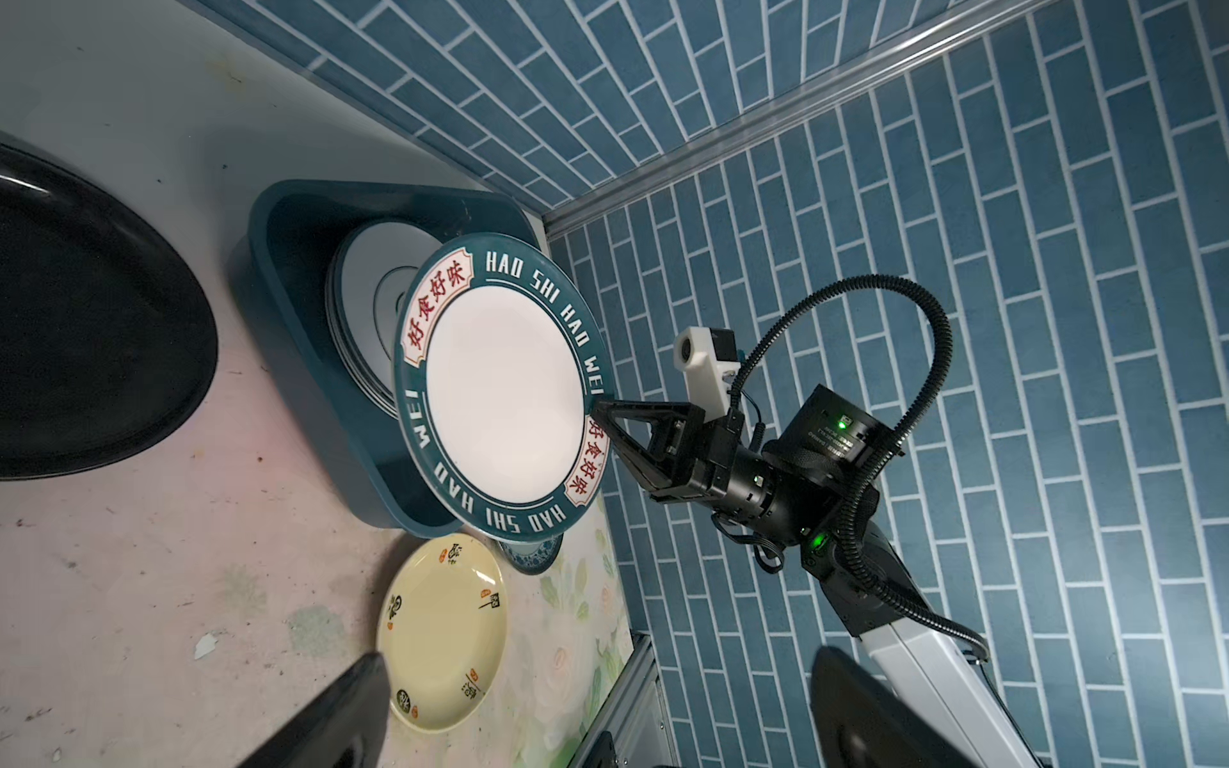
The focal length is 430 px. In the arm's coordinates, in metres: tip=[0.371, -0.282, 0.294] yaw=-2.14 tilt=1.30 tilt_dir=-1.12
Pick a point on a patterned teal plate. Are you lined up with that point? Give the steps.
Patterned teal plate: at (506, 369)
Where the gripper would land if lowered vertically: (79, 677)
Gap right in the image ≈ 0.082 m
Gap up in the image ≈ 0.160 m
Image right, in the arm's axes = (cos(yaw), sin(yaw)) = (cos(-2.14), sin(-2.14)) = (-0.539, -0.842)
Image up, in the arm's axes = (-sin(yaw), cos(yaw)) = (0.842, -0.539)
Move = gap right · image right + gap up · image up = 0.082 · (-0.539, -0.842) + 0.160 · (0.842, -0.539) = (0.091, -0.155) m
Goal = tip + move = (0.371, -0.282) + (0.091, -0.155) = (0.462, -0.437) m
Length of the move = √(0.091² + (-0.155)²) = 0.180 m
Lined up (within 0.02 m)? 0.180 ≥ 0.02, so no
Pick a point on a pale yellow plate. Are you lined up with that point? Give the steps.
Pale yellow plate: at (441, 635)
Where the gripper would land if lowered vertically: (79, 677)
Gap right in the image ≈ 0.228 m
Gap up in the image ≈ 0.030 m
Image right, in the arm's axes = (cos(yaw), sin(yaw)) = (cos(-2.14), sin(-2.14)) = (-0.539, -0.842)
Image up, in the arm's axes = (-sin(yaw), cos(yaw)) = (0.842, -0.539)
Move = gap right · image right + gap up · image up = 0.228 · (-0.539, -0.842) + 0.030 · (0.842, -0.539) = (-0.098, -0.208) m
Goal = tip + move = (0.371, -0.282) + (-0.098, -0.208) = (0.273, -0.490) m
Length of the move = √((-0.098)² + (-0.208)²) = 0.230 m
Lined up (within 0.02 m)? 0.230 ≥ 0.02, so no
